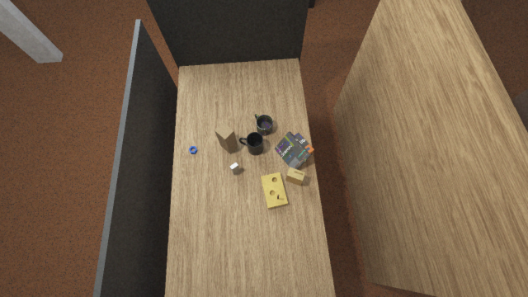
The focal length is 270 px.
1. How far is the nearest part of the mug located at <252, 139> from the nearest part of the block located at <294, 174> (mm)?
148 mm
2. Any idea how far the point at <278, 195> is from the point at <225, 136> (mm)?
309 mm
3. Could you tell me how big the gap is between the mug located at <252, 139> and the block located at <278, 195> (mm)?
105 mm
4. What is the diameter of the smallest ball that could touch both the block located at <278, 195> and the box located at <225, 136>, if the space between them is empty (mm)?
175 mm
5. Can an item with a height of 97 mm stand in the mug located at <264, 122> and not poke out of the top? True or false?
False
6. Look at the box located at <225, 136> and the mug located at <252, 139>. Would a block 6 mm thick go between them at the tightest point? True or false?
True
